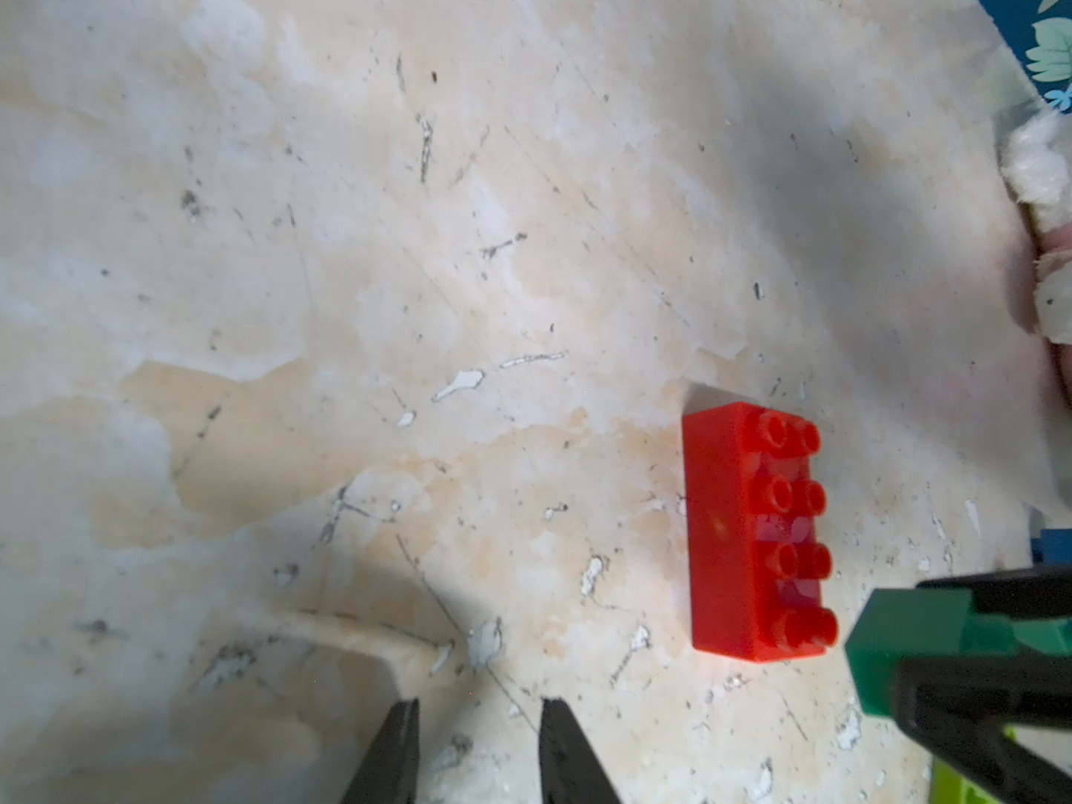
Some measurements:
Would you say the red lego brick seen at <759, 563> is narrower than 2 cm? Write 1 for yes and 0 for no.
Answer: 0
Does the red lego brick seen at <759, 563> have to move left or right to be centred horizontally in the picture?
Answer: left
